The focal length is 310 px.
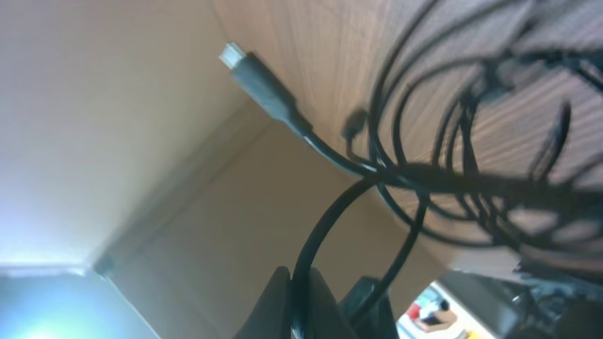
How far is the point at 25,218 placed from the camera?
0.662 metres

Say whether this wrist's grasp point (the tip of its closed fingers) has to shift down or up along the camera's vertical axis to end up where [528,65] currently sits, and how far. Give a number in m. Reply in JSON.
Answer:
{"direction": "up", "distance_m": 0.111}

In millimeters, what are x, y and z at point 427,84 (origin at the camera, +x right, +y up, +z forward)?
(137, 90, 324)

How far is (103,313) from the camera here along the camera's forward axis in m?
0.983

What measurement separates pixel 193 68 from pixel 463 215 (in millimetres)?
648

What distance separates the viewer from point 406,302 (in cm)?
85.7

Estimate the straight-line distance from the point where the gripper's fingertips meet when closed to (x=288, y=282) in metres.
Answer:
0.016

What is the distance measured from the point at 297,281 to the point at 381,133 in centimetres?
44.4

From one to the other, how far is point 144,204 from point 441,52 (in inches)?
37.84

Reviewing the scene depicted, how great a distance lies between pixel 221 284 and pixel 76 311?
525 millimetres

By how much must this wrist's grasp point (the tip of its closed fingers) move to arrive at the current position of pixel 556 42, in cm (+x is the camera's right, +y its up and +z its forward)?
(16.8, 11.7, 10.2)

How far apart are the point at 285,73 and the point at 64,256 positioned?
2.694ft

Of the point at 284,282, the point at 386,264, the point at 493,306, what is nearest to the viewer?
the point at 284,282

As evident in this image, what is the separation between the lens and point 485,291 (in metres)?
2.069

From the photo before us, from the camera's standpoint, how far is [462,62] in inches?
10.49

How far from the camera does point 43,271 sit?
84.2cm

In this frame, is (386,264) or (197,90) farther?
(386,264)

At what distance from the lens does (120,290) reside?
3.138 ft

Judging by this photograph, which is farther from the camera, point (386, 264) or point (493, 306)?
point (493, 306)

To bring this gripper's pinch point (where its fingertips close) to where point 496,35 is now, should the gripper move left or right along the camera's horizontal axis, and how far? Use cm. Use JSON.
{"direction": "right", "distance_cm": 14.6}

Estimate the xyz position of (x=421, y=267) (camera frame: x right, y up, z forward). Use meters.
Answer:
(0.352, -0.283, 0.869)

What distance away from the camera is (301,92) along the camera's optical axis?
25.60 inches

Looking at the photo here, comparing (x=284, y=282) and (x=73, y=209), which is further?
(x=73, y=209)

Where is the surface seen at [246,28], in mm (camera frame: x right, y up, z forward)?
(-102, 276, 599)

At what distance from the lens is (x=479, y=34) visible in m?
0.233

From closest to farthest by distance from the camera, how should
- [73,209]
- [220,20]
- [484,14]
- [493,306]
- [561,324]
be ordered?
[484,14]
[561,324]
[220,20]
[73,209]
[493,306]

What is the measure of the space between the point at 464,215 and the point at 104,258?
1.035m
